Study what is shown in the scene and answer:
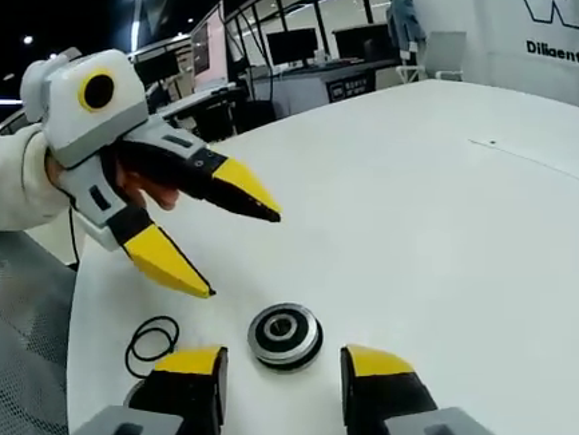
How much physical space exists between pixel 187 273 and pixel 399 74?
248.3 centimetres

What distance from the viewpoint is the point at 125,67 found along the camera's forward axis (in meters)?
0.143

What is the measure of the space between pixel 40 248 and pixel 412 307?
1.331ft

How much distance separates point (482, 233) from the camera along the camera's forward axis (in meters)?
0.201

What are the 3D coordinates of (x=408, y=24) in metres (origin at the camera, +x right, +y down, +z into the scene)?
(0.999, -1.571, 1.778)

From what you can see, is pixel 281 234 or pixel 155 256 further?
pixel 281 234

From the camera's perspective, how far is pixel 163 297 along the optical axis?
0.725ft

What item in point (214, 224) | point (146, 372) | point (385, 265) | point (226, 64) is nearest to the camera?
point (146, 372)

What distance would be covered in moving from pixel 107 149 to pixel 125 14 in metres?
4.967

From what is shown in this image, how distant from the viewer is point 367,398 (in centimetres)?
6.6

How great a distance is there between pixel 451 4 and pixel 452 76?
673 millimetres

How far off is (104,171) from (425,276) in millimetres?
233

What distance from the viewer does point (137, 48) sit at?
13.944 feet

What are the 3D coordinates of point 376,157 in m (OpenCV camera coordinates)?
(0.120, -0.083, 0.372)

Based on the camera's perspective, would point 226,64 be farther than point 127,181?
Yes

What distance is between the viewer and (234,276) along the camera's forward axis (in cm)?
22.9

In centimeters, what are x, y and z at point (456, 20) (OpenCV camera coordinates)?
(133.6, -152.7, 152.4)

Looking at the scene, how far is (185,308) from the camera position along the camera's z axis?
8.11 inches

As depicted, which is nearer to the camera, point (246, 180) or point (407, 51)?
point (246, 180)

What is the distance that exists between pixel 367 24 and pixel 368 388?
358.6 centimetres

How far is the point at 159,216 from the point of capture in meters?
0.362

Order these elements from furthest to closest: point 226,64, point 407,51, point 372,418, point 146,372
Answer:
point 407,51 > point 226,64 > point 146,372 > point 372,418

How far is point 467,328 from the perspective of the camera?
138 mm
